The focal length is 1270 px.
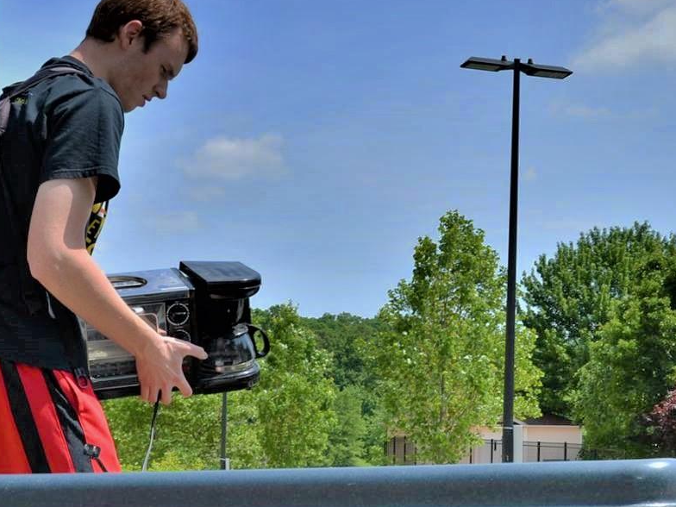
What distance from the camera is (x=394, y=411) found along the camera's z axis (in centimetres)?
2553

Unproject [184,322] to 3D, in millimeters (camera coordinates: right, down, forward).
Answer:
(-267, 124, 2311)

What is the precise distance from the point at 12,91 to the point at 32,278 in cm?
36

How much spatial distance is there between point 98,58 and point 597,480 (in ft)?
4.72

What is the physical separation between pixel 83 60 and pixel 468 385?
23238mm

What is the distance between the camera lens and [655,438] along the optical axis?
37.5 m

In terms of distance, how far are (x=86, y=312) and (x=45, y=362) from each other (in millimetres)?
180

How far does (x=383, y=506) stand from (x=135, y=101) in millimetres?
1331

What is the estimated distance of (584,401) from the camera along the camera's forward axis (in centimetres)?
4232

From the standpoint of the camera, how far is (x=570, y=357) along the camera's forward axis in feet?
184

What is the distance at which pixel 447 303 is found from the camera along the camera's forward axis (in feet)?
82.7

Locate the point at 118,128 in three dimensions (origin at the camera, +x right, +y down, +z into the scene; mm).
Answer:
(-332, -188, 2055)

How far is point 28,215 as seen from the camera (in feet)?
6.95

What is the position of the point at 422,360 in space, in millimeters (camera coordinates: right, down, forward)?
(1691, 2135, 25249)

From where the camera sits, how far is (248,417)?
108 ft

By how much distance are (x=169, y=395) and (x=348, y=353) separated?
58.7 m

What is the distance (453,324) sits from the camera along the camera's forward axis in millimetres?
25199

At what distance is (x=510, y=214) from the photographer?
2025cm
